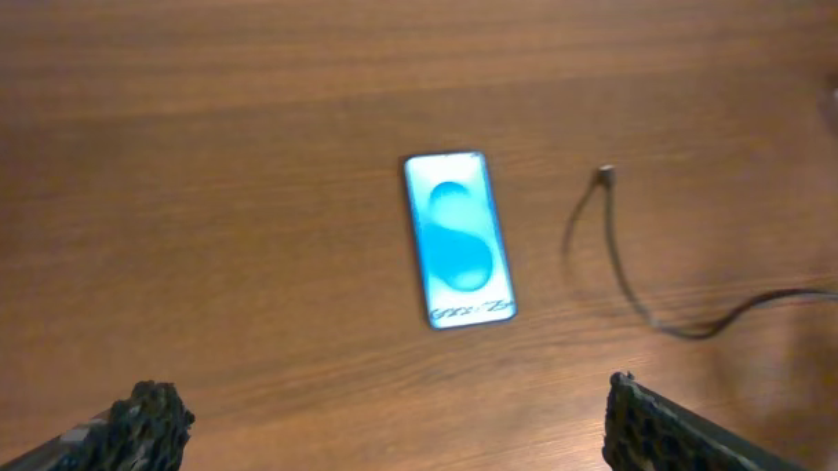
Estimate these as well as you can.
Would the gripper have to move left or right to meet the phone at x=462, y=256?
Confirmed: right.
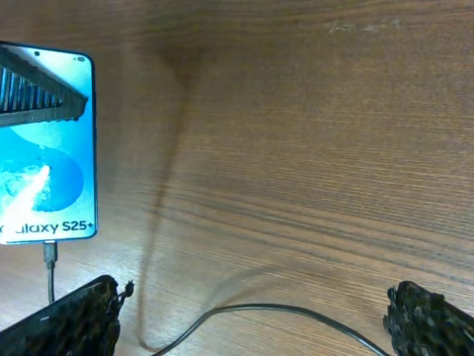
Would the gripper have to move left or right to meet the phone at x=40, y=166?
Confirmed: left.
